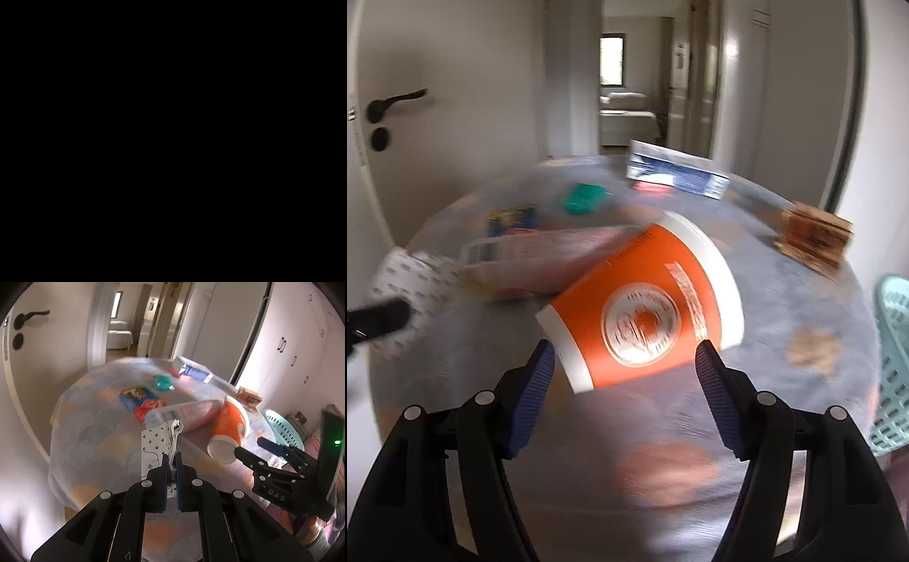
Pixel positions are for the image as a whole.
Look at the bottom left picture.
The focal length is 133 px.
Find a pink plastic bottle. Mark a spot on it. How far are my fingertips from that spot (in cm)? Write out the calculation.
Where the fingertips would meet: at (172, 459), depth ≈ 13.1 cm
Pink plastic bottle: at (187, 415), depth ≈ 20.0 cm
Ahead = object depth - fingertip depth = 20.0 - 13.1 = 6.9 cm
Right of the fingertips ≈ 2.3 cm
Down from the fingertips ≈ -4.9 cm
Total distance = √(ahead² + right² + down²) = √(6.9² + 2.3² + (-4.9)²) = 8.8 cm
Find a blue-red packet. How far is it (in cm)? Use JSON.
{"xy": [140, 400], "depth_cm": 23.6}
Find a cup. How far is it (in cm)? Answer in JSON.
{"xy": [230, 428], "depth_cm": 19.0}
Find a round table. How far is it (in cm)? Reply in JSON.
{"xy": [90, 437], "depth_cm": 17.3}
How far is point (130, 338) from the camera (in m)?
2.983
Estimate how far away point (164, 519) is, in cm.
12.6
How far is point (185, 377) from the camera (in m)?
0.386
